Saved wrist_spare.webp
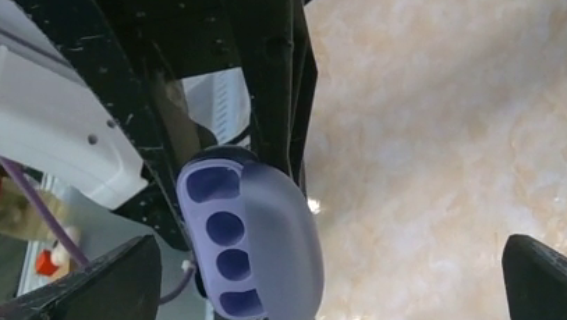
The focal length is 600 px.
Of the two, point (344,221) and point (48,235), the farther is point (48,235).
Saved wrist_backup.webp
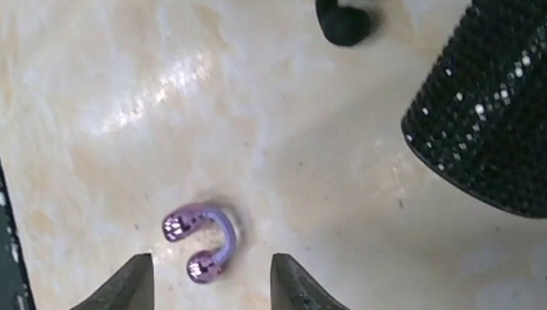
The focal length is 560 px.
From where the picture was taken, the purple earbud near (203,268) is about 19.8 cm away.
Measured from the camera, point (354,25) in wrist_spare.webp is 57.9 cm away.
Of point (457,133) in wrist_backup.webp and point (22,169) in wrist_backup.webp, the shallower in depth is point (457,133) in wrist_backup.webp.
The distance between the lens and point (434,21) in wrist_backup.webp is 15.0 cm.
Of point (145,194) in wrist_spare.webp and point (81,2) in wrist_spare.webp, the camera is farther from point (145,194) in wrist_spare.webp.
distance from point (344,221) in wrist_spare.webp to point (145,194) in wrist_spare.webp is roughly 15.6 cm
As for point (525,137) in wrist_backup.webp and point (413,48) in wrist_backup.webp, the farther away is point (413,48) in wrist_backup.webp.
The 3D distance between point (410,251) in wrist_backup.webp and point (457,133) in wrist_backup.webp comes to 5.6 cm.
